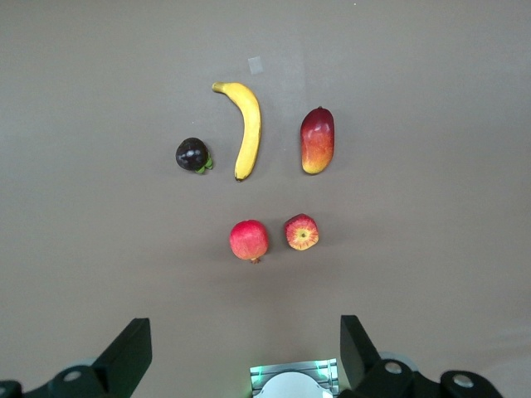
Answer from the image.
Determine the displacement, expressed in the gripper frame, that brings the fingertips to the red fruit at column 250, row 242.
Left: 0.024 meters, down: 0.051 meters and forward: 0.438 meters
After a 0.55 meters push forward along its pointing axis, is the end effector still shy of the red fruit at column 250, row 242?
No
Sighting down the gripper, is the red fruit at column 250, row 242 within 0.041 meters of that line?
No
